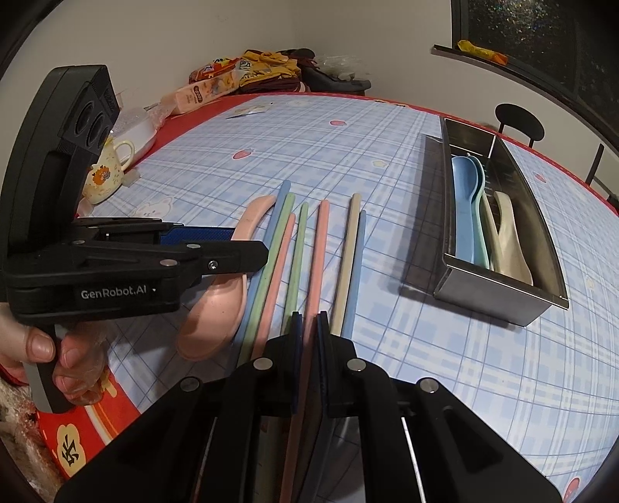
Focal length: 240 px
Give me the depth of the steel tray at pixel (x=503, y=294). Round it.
10 centimeters
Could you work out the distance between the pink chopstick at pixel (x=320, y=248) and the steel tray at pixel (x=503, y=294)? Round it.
13 centimeters
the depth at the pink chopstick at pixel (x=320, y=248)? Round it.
17 centimeters
